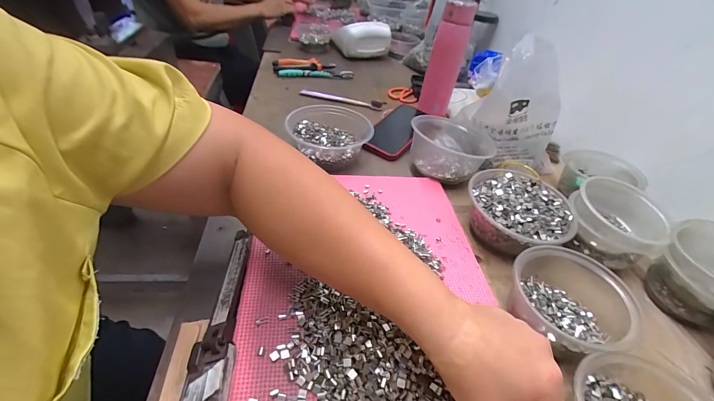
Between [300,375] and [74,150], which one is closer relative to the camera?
[74,150]

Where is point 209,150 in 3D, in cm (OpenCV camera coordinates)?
(-11.9, -4.0, 25.9)

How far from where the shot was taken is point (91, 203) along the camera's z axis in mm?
207

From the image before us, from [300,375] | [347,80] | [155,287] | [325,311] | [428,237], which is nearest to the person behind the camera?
[300,375]

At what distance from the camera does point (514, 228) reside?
38.4 centimetres

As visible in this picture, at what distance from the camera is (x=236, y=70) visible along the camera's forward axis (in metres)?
1.131

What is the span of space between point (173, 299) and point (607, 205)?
108.4 centimetres

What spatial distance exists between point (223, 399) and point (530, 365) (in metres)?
0.225

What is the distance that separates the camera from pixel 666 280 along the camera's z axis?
1.224ft

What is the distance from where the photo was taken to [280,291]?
0.329m

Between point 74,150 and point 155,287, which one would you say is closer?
point 74,150

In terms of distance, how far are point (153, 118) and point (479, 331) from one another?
26.4cm

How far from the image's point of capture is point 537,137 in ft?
1.722

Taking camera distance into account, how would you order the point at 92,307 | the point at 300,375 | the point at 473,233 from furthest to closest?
the point at 473,233, the point at 300,375, the point at 92,307

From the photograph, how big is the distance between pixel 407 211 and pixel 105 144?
332 mm

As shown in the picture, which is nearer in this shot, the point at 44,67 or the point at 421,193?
the point at 44,67

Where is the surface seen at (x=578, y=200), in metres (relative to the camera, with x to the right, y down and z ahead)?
(0.301, 0.000, 0.438)

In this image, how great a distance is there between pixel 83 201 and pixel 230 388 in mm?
176

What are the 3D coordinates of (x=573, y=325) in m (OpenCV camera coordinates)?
(0.216, 0.125, 0.321)

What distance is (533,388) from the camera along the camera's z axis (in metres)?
0.209

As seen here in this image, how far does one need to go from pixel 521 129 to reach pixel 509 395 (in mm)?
407

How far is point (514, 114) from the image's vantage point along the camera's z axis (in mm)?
482

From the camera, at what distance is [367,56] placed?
0.931 m
